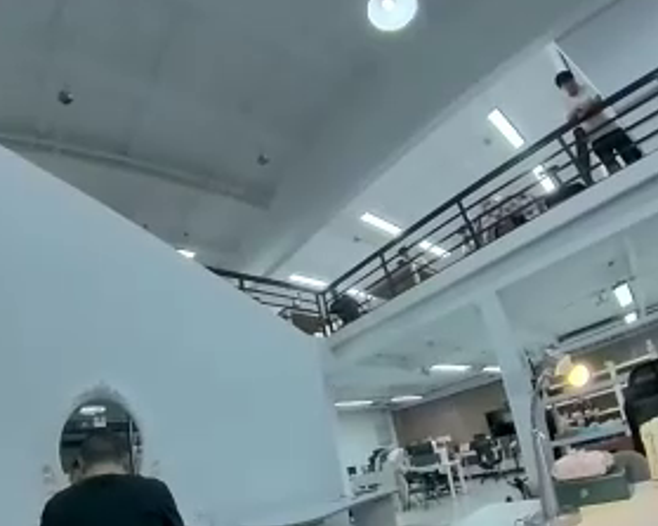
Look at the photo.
In the real scene, the spot at pixel (435, 491) and the lamp seen at (545, 489) are separated by 646cm, point to point.
The lamp seen at (545, 489) lies at roughly 71cm from the camera.
In camera coordinates, the spot at pixel (435, 491) has a depth of 577cm.
As the crow flies, the spot at pixel (583, 156) to the spot at pixel (234, 208) is 558cm.
The spot at pixel (17, 171) and the spot at pixel (248, 76) sit about 377cm from each other.
The distance from the camera to the spot at pixel (583, 156) is 347cm.
